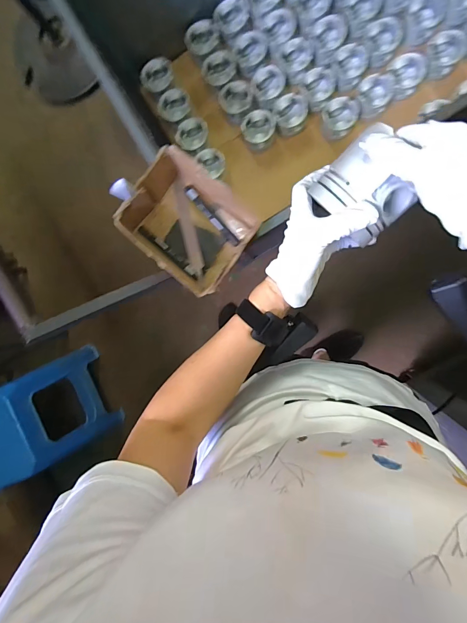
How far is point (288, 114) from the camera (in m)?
0.965
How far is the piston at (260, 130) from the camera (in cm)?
101.1
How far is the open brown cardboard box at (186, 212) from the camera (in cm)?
58.7
